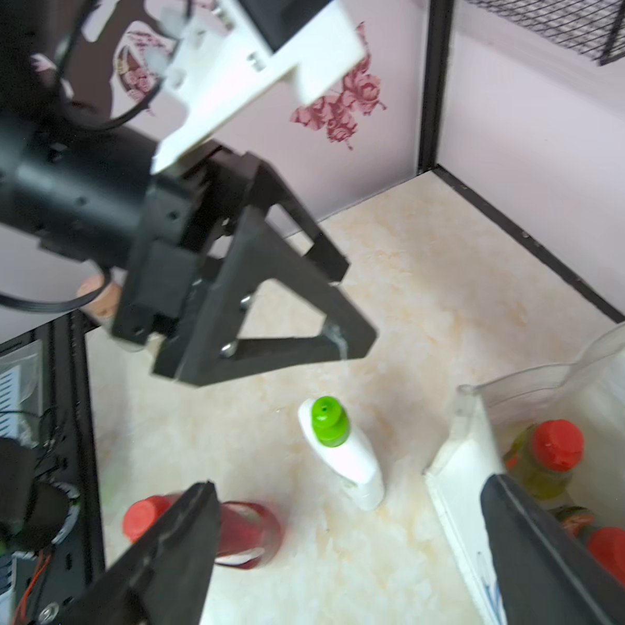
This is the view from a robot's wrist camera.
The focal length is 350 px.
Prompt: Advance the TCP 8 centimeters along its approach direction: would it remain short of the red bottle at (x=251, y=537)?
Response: Yes.

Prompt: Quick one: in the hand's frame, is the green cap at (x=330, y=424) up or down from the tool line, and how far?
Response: Down: 10.5 centimeters.

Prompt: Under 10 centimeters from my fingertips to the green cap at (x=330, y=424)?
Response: No.

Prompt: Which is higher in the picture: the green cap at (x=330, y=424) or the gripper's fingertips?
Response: The green cap at (x=330, y=424).

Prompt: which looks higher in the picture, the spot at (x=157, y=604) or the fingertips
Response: The fingertips.

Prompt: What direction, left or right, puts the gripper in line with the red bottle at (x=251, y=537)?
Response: Left.

